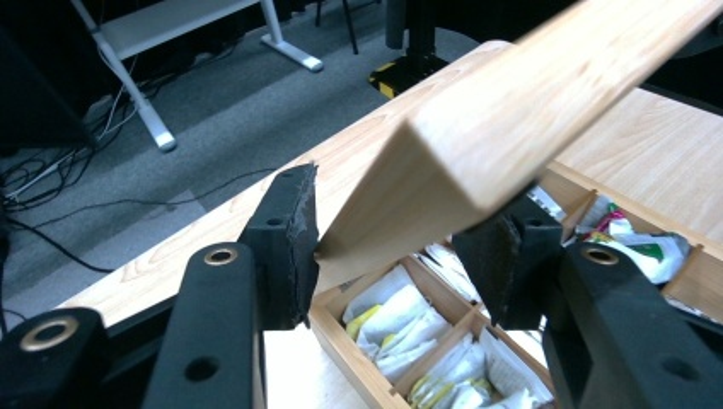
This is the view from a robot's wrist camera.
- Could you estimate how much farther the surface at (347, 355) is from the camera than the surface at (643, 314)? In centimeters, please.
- 16.0 cm
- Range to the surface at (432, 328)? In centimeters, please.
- 24.7 cm
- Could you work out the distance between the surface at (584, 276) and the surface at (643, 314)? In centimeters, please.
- 1.1 cm
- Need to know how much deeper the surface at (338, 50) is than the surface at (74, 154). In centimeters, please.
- 37.0 cm
